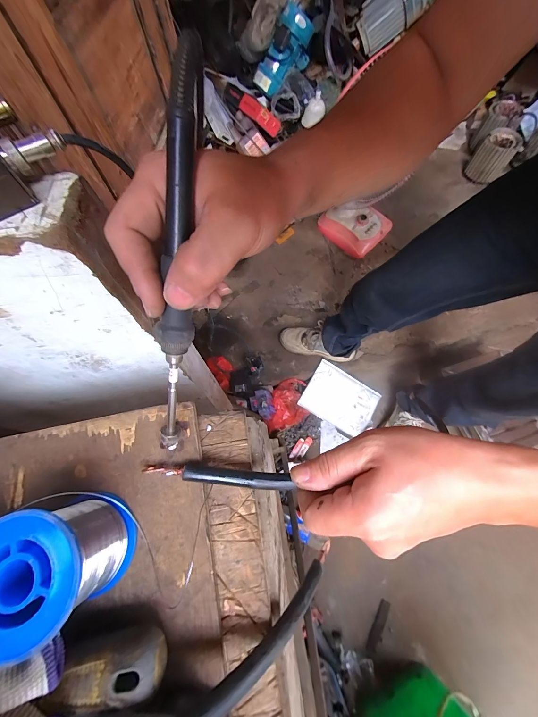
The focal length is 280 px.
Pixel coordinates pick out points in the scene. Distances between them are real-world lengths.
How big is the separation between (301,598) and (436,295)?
51.5cm

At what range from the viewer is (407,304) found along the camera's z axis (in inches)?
21.59

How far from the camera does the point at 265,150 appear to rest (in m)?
1.208

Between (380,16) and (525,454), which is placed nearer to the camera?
(525,454)

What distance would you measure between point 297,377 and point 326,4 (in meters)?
1.463

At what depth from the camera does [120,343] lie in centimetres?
26.9

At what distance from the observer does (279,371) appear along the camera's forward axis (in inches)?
42.30

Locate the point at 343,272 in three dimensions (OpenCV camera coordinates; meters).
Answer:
(0.319, -0.367, 1.187)

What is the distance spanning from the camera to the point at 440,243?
18.38 inches

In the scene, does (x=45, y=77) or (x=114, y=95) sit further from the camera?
(x=114, y=95)

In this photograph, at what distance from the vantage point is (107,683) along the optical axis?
0.485ft

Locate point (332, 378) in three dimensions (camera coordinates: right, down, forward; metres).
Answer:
(0.238, 0.075, 1.040)

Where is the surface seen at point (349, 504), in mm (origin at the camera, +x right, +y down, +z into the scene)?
(50, 90, 171)

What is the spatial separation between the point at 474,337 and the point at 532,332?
0.203m

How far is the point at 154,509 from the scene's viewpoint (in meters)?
0.203

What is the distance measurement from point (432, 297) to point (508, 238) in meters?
0.139

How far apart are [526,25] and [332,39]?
55.74 inches

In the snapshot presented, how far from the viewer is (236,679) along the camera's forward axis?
157 mm

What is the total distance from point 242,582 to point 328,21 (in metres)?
1.884

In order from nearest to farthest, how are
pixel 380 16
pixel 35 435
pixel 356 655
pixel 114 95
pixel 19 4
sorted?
pixel 35 435 < pixel 19 4 < pixel 114 95 < pixel 356 655 < pixel 380 16

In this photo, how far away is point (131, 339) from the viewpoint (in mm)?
264

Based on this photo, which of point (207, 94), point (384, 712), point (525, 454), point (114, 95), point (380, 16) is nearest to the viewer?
point (525, 454)

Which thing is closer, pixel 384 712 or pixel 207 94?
pixel 384 712
